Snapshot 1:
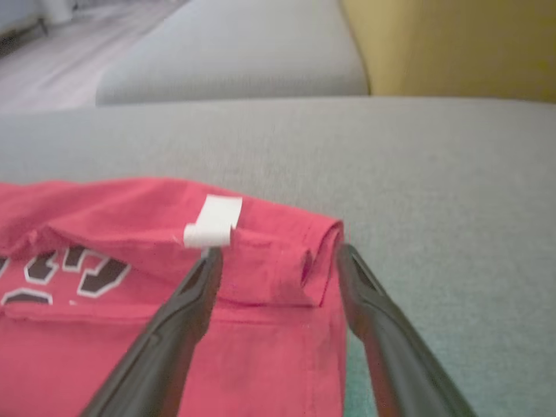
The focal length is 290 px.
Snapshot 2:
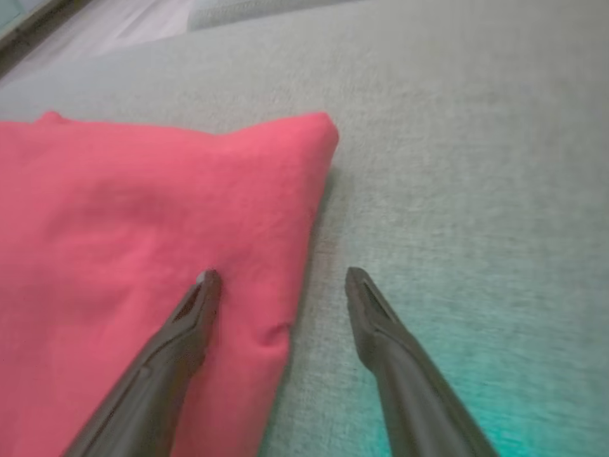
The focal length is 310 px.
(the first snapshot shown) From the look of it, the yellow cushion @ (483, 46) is 42.1 cm from the camera.
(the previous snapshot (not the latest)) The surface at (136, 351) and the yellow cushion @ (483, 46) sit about 55.6 cm from each other.
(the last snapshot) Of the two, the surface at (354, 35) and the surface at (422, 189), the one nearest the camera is the surface at (422, 189).
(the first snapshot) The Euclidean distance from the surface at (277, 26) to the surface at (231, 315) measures 70.6 cm.
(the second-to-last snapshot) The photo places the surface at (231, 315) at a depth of 15.8 cm.
